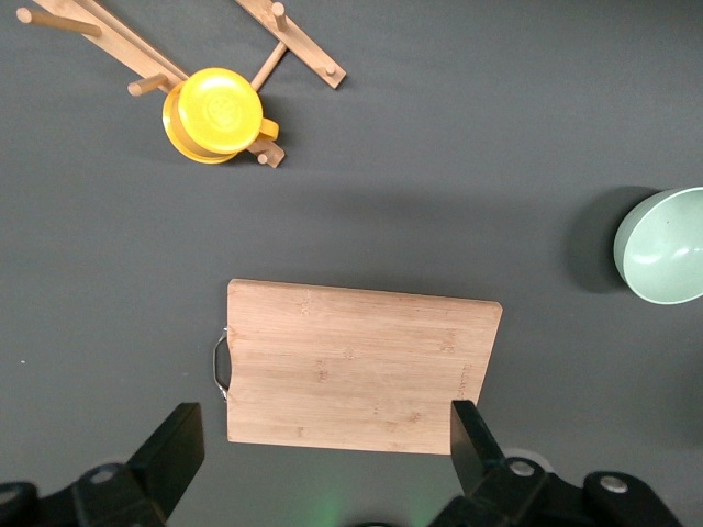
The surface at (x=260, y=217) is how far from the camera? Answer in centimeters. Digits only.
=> 48.1
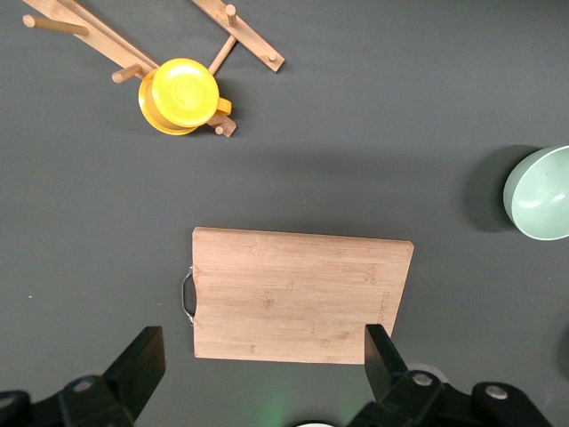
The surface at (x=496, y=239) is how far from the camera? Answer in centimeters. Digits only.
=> 53.9
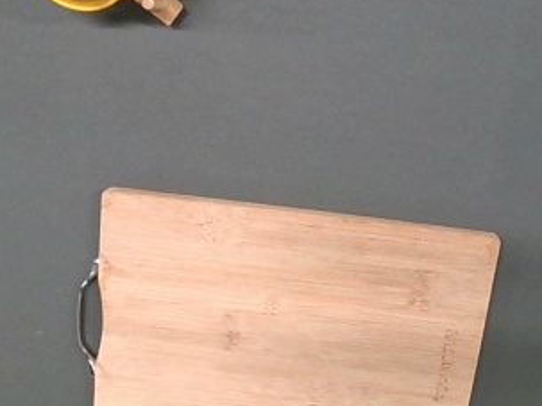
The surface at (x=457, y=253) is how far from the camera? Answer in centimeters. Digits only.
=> 56.6
